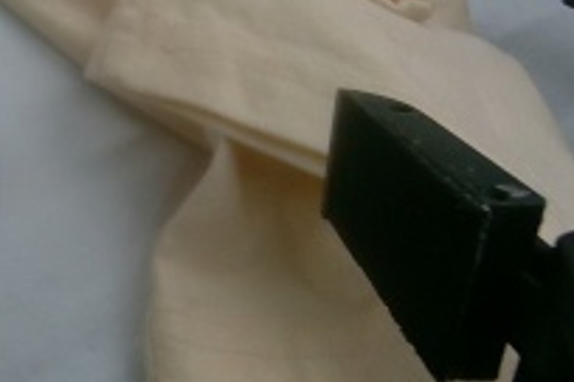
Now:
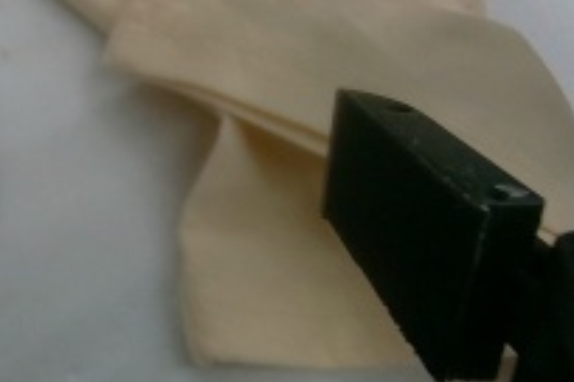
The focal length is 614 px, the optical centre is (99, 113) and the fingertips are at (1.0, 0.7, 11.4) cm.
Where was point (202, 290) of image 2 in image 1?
[168, 327]
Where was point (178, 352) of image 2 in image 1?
out of view
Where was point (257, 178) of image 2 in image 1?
[238, 209]
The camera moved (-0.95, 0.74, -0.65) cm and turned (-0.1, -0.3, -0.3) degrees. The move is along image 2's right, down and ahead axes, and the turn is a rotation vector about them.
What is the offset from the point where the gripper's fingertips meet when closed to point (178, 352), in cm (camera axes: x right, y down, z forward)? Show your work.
In image 1: out of view, so can't triangulate
Estimated depth ≈ 14.2 cm
Right of the camera = (x − centre x) × depth / focal length = (178 − 99) × 14.2 / 614 = 1.8 cm
Down from the camera = (y − centre y) × depth / focal length = (352 − 113) × 14.2 / 614 = 5.5 cm
From the fingertips = (right, down, depth) − fingertips = (1.8, 5.5, 14.2) − (1.0, 0.7, 11.4) = (0.8, 4.8, 2.8) cm
Between the fingers? no
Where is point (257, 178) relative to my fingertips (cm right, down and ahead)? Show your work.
In image 1: (238, 209)
Lens distortion: small
With the camera's turn undone = (238, 209) rotated by (0.1, 0.3, 0.3) degrees = (241, 209)
Disparity in y = 209 − 178 = 31 px
Pixels from centre = 209 − 113 = 96 px
Depth = (focal length × move down − pixels from centre × move ahead) / disparity = (614 × 0.74 − 96 × (-0.65)) / 31 = (454.36 − (-62.4)) / 31 = 516.76 / 31 = 16.7 cm
Right of the camera = (x − centre x) × depth / focal length = (257 − 99) × 16.7 / 614 = 4.3 cm
Down from the camera = (y − centre y) × depth / focal length = (178 − 113) × 16.7 / 614 = 1.8 cm
From the fingertips = (right, down, depth) − fingertips = (4.3, 1.8, 16.7) − (1.0, 0.7, 11.4) = (3.3, 1.1, 5.3) cm
Between the fingers? no
